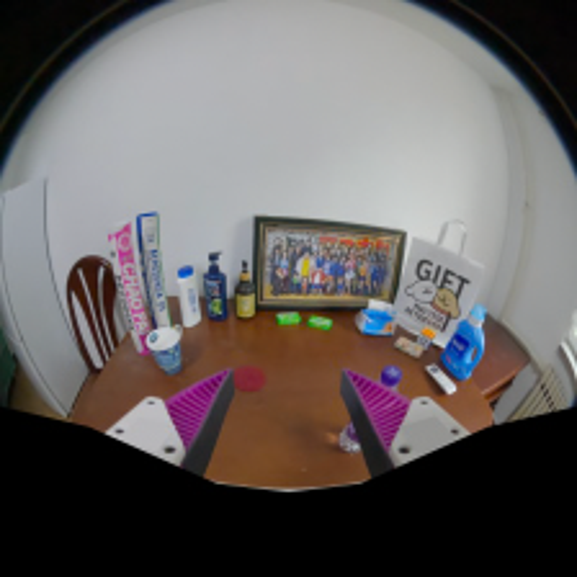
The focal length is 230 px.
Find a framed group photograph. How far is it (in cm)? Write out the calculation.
Position in the image: (328, 261)
Edge pixels: (329, 222), (329, 307)
Size in pixels = 307 - 222 = 85 px
Actual size ≈ 32.9 cm
Depth = focal length * actual size / size in pixels = 230 * 32.9 / 85 = 89.0 cm
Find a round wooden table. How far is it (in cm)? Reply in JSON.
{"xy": [279, 374], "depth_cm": 57.2}
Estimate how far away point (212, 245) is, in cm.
81.9
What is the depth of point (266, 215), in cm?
79.9
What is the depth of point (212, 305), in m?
0.73
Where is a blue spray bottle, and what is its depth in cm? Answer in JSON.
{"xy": [215, 287], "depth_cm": 70.4}
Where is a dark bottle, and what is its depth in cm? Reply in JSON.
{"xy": [245, 289], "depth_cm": 74.0}
